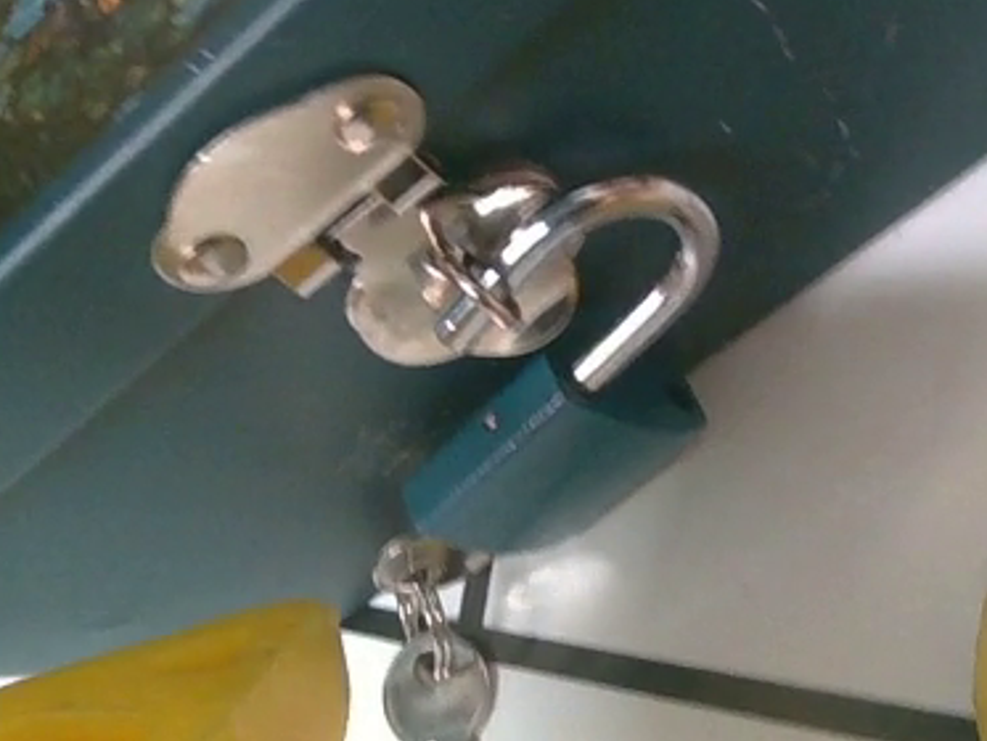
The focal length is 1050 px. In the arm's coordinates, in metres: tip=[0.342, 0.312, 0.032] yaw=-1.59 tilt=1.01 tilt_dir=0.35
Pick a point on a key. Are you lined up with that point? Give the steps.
Key: pixel (440, 715)
Going straight down, the gripper lands at: (763, 667)
Error right in the image ≈ -0.042 m
Error up in the image ≈ -0.004 m
Image right, in the arm's axes = (cos(yaw), sin(yaw)) = (cos(-1.59), sin(-1.59)) = (-0.019, -1.000)
Image up, in the arm's axes = (-sin(yaw), cos(yaw)) = (1.000, -0.019)
Move = error right · image right + error up · image up = -0.042 · (-0.019, -1.000) + (-0.004) · (1.000, -0.019) = (-0.003, 0.042) m
Goal = tip + move = (0.342, 0.312) + (-0.003, 0.042) = (0.339, 0.354) m
Distance to move = √((-0.003)² + 0.042²) = 0.042 m
Lined up (within 0.02 m)? 0.042 ≥ 0.02, so no
